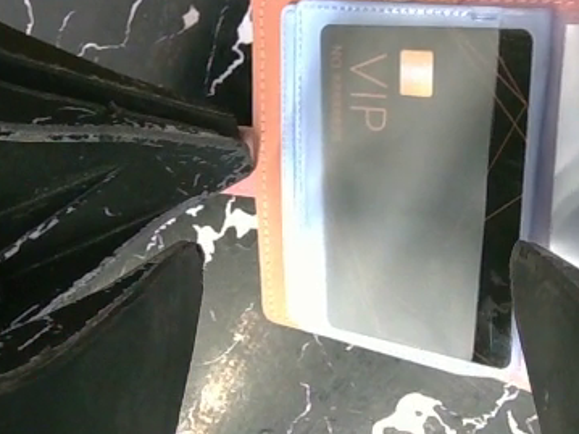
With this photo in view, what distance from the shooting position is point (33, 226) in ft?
0.509

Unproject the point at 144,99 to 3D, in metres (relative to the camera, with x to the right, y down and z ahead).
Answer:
(-0.038, -0.031, 0.169)

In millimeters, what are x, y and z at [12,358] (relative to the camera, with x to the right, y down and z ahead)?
(-37, 19, 90)

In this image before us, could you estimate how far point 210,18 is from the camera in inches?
7.41

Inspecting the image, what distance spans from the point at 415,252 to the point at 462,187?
0.075 feet

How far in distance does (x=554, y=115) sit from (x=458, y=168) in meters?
0.026

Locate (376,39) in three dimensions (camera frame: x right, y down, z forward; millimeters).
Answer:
(21, -44, 151)

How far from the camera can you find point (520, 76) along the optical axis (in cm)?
13.6

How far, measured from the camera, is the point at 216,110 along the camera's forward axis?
185mm

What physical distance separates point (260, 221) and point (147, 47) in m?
0.067

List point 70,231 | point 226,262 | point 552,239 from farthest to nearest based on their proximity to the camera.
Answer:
point 226,262, point 70,231, point 552,239

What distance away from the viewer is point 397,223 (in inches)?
6.48

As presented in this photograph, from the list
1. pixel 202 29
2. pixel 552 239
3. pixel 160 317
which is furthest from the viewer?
pixel 202 29

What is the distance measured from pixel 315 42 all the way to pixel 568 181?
0.072m

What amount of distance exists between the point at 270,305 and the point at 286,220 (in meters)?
0.032

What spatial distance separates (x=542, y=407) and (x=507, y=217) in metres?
0.045

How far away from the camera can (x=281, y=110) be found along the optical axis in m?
0.176

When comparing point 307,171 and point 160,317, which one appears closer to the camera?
point 160,317

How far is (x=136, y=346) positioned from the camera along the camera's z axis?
0.110m

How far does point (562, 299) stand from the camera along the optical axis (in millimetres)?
107

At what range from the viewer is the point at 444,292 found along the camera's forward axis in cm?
16.3

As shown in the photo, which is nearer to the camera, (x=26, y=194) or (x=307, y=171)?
(x=26, y=194)

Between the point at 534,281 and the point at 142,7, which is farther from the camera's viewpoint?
the point at 142,7
